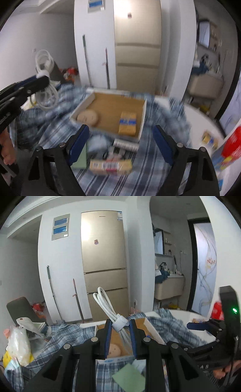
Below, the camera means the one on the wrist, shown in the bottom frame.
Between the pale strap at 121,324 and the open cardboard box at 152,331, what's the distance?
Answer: Around 315 millimetres.
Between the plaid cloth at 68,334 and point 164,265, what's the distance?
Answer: Around 1923 millimetres.
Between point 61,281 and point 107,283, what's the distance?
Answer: Around 908 millimetres.
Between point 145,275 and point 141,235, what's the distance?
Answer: Around 617 millimetres.
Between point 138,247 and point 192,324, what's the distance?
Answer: Around 1329 millimetres.
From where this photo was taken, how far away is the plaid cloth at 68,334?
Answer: That's 362 millimetres.
